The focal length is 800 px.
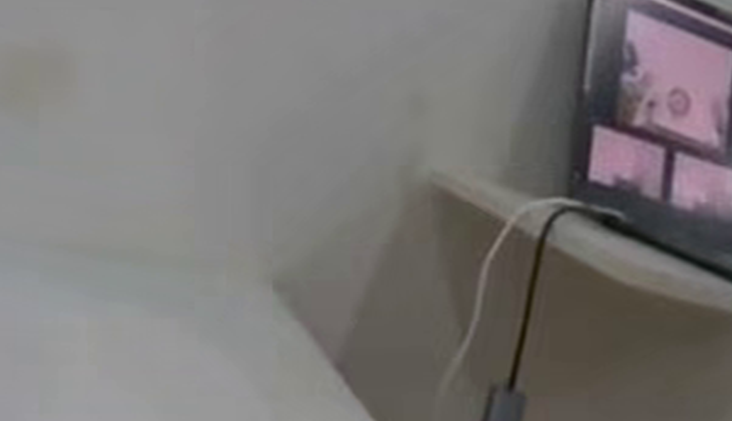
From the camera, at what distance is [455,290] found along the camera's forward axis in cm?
90.7

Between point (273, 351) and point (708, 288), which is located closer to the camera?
point (708, 288)

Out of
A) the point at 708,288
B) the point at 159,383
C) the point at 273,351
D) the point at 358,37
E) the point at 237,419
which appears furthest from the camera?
the point at 358,37

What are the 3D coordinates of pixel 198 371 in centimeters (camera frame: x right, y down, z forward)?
(-10.4, 9.9, 48.6)

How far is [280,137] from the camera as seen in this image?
0.805 m

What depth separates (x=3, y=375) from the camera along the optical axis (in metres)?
0.446

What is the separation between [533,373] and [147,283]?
0.468 meters

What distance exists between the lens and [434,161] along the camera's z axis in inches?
34.21

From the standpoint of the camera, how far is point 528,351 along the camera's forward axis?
921 millimetres

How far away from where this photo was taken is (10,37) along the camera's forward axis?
0.703m

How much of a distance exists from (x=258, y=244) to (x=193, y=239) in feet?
0.219

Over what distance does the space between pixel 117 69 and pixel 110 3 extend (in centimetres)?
5.5

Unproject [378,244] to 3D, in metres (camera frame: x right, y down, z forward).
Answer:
(0.013, 0.038, 0.865)

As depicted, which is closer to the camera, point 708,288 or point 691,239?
point 708,288

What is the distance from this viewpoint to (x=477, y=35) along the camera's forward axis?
0.857 metres

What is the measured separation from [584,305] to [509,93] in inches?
10.22

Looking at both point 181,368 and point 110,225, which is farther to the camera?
point 110,225

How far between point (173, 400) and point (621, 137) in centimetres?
56.8

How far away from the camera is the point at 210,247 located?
801mm

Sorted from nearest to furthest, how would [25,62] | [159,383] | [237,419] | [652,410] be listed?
[237,419]
[159,383]
[25,62]
[652,410]

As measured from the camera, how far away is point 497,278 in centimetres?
89.7

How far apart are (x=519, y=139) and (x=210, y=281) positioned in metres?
0.371

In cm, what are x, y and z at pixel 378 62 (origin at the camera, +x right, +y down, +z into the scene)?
(1.2, -14.5, 82.4)
